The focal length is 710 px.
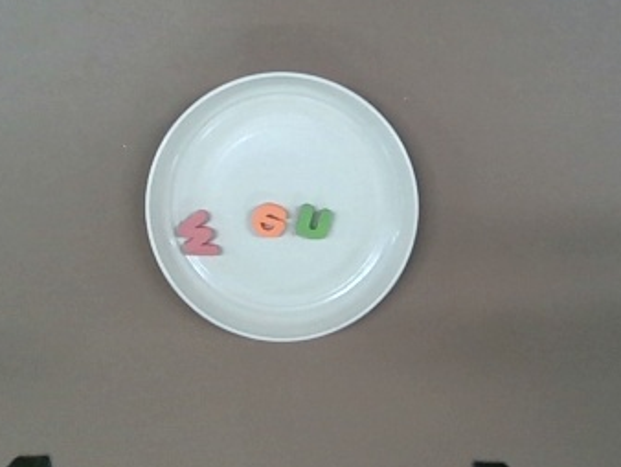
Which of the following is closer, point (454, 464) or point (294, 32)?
point (294, 32)

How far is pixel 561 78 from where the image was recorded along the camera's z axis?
526 millimetres

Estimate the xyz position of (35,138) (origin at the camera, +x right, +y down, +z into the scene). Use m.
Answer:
(-0.207, -0.071, 0.534)

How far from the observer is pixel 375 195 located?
533mm

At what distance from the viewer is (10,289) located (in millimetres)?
556

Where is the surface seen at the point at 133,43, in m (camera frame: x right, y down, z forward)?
(-0.130, -0.140, 0.520)

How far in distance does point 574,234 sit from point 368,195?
164mm

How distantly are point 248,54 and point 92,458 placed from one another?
0.349m

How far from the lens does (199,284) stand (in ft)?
1.777

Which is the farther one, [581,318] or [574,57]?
[581,318]

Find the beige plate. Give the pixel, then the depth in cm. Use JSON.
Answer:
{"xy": [272, 306], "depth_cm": 55.0}

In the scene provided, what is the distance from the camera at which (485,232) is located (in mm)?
548

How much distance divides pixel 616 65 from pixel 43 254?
1.505ft

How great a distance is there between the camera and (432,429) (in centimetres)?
57.9

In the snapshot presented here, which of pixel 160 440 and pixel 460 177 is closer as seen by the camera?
pixel 460 177

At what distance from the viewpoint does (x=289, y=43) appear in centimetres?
52.1

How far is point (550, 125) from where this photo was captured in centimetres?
53.3

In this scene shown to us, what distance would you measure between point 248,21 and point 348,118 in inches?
4.02
